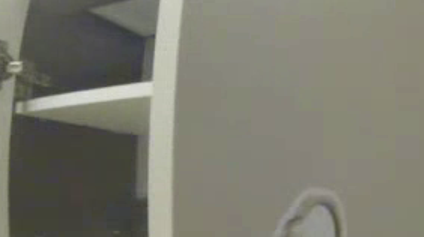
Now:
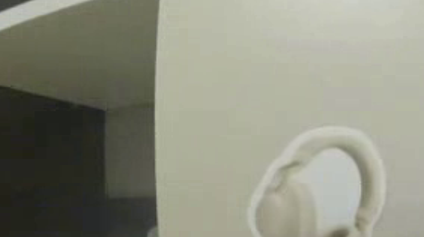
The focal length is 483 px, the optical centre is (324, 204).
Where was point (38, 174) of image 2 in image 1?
[94, 183]
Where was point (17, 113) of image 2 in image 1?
[82, 141]
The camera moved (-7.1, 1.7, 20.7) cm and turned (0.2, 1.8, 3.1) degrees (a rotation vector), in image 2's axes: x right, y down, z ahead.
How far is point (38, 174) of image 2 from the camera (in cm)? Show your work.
Match in image 1: (94, 183)
Lens distortion: too large to triangulate
Estimated depth ≈ 39.2 cm
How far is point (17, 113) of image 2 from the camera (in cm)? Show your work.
Match in image 1: (82, 141)
Lens distortion: too large to triangulate
Estimated depth ≈ 36.2 cm
